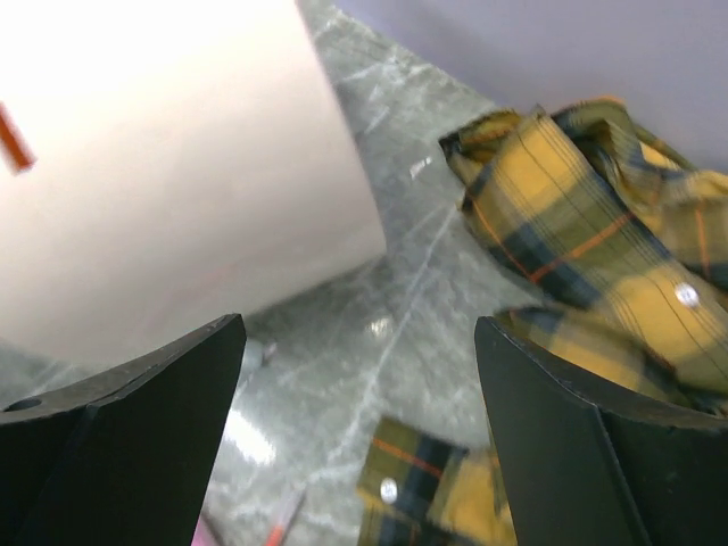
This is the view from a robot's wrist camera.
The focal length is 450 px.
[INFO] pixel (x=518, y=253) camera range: 0.33 metres.
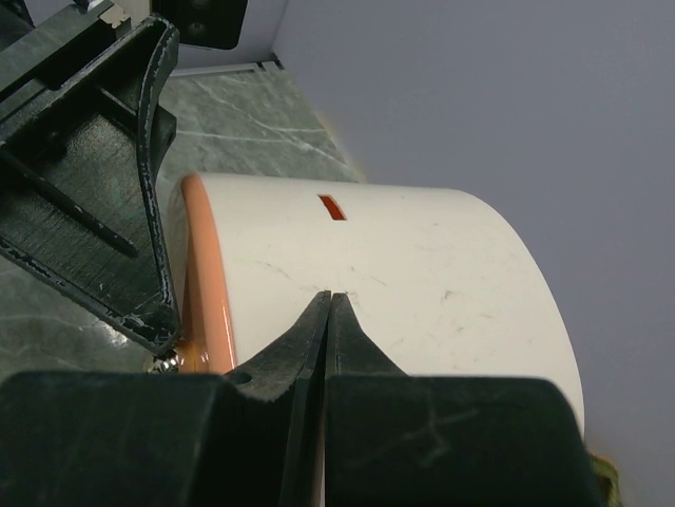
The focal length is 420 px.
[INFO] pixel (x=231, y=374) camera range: 0.08 metres.
